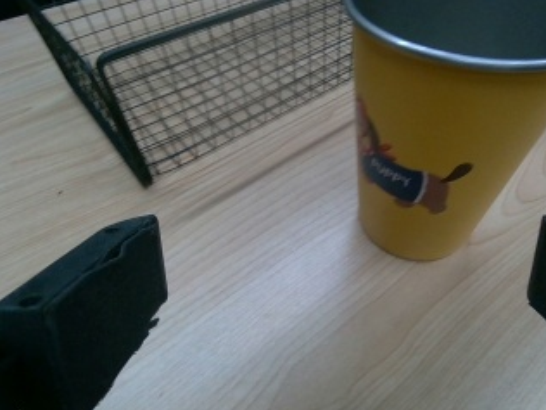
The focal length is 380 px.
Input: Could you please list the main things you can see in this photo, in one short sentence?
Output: A yellow cup with a dog picture and a black wire basket sit on a light tabletop, with dark gripper fingers at the edges.
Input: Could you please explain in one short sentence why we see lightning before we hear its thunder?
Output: Light travels much faster than sound, so the flash reaches us first.
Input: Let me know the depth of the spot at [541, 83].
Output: roughly 9.3cm
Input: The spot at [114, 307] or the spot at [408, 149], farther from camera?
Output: the spot at [408, 149]
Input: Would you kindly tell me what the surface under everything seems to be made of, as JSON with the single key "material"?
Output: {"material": "wood or wood-look laminate"}
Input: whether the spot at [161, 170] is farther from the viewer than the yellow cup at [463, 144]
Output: yes
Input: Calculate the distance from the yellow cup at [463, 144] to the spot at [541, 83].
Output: roughly 2.7cm
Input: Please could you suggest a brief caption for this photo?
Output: Yellow dog-print cup beside a wire basket
